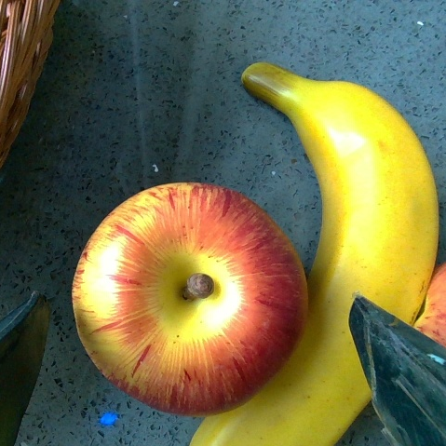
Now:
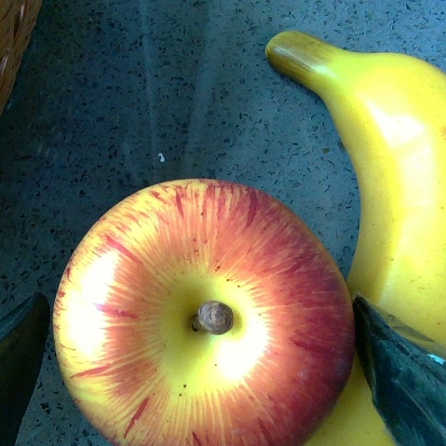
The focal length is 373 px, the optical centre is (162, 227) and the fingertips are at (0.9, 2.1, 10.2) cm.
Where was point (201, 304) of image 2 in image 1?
[190, 275]
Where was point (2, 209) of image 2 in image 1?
[19, 214]
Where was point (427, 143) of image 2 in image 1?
[368, 153]
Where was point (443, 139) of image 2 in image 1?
[379, 150]
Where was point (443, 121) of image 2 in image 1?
[380, 136]
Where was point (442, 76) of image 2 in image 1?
[380, 101]
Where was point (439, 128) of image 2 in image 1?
[377, 141]
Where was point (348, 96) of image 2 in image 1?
[309, 116]
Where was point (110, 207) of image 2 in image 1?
[112, 210]
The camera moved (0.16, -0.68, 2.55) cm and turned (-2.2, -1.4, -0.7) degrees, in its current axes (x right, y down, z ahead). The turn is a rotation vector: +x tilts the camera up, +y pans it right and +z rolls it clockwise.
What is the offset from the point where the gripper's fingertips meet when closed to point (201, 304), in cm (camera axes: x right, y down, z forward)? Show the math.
Same point in image 1: (190, 275)
Lens distortion: small
Corrected for the turn = (190, 275) rotated by (2.2, 1.4, 0.7) degrees = (199, 261)
Parallax in y = 261 - 304 = -43 px
Pixels from centre = 261 - 227 = 34 px
Depth = (focal length * move down - pixels from centre * move ahead) / parallax = (373 * (-0.68) - 34 * 2.55) / (-43) = (-253.64 - 86.7) / (-43) = -340.34 / (-43) = 7.9 cm
Right of the camera = (x - centre x) * depth / focal length = (201 - 162) * 7.9 / 373 = 0.8 cm
Down from the camera = (y - centre y) * depth / focal length = (304 - 227) * 7.9 / 373 = 1.6 cm
From the fingertips = (right, down, depth) - fingertips = (0.8, 1.6, 7.9) - (0.9, 2.1, 10.2) = (-0.1, -0.5, -2.3) cm
Is that point where the fingertips would close? maybe
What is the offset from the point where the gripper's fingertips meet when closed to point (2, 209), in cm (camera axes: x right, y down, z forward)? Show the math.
Same point in image 1: (19, 214)
Lens distortion: small
Corrected for the turn = (19, 214) rotated by (2.2, 1.4, 0.7) degrees = (29, 198)
Parallax in x = 29 - 2 = 27 px
Pixels from centre = 29 - 162 = -133 px
Depth = (focal length * move right - pixels from centre * move ahead) / parallax = (373 * 0.16 - (-133) * 2.55) / 27 = (59.68 - (-339.15)) / 27 = 398.83 / 27 = 14.8 cm
Right of the camera = (x - centre x) * depth / focal length = (2 - 162) * 14.8 / 373 = -6.3 cm
Down from the camera = (y - centre y) * depth / focal length = (209 - 227) * 14.8 / 373 = -0.7 cm
From the fingertips = (right, down, depth) - fingertips = (-6.3, -0.7, 14.8) - (0.9, 2.1, 10.2) = (-7.2, -2.8, 4.6) cm
Is that point where the fingertips would close? no
